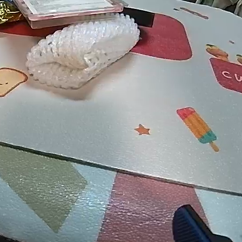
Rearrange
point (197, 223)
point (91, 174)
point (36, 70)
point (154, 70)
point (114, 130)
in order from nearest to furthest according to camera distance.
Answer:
1. point (197, 223)
2. point (91, 174)
3. point (114, 130)
4. point (36, 70)
5. point (154, 70)

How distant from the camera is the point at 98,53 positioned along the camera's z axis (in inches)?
9.40

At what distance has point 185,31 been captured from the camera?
421mm

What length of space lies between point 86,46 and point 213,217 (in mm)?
170

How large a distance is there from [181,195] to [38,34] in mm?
263

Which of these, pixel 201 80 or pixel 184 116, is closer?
pixel 184 116

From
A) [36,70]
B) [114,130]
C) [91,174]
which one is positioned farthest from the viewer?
[36,70]

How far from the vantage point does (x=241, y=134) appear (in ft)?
0.805

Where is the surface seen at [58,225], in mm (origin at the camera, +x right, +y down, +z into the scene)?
(-37, 65, 158)

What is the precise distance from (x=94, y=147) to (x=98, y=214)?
5.3 cm

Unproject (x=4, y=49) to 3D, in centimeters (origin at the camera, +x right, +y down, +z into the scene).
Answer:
(-13.2, -8.5, 29.0)

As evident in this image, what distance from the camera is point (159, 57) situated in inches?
12.89

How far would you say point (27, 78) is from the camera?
10.00 inches

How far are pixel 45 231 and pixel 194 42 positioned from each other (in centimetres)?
33.7

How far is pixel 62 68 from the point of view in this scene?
0.771 ft

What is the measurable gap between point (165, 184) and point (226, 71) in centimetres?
21.3

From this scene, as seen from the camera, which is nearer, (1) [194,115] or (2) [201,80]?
(1) [194,115]

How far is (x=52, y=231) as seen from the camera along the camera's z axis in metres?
0.156

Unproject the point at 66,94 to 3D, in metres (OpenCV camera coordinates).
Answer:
(-0.049, -0.024, 0.243)

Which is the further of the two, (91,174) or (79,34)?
(79,34)

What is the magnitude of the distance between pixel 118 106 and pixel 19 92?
0.090m

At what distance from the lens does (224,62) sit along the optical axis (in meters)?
0.357

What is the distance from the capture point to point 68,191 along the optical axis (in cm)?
17.3
